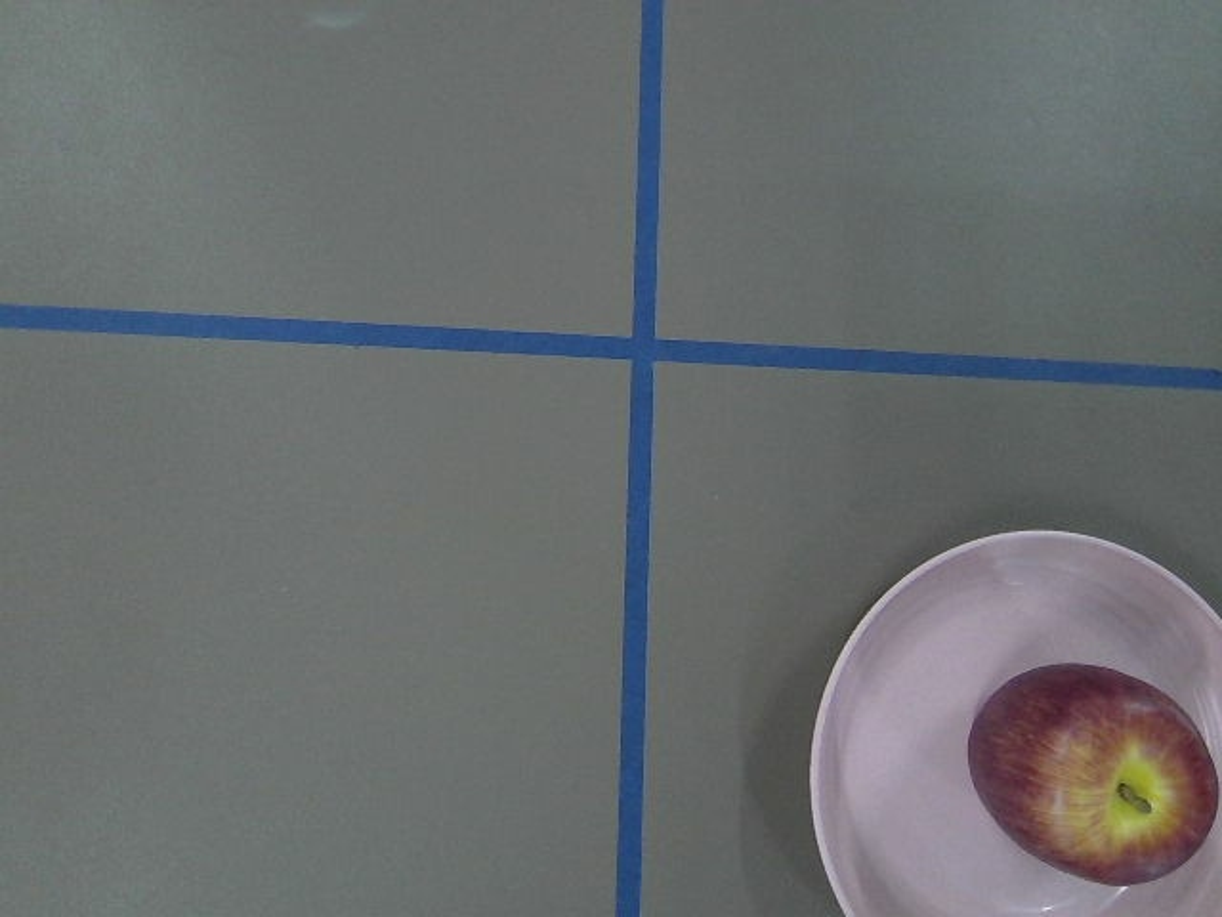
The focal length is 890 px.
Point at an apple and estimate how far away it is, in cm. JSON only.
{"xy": [1093, 774], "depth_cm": 31.2}
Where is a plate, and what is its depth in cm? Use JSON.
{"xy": [898, 726], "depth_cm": 37.5}
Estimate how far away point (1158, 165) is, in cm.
41.8
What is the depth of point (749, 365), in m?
0.393
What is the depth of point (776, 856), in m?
0.371
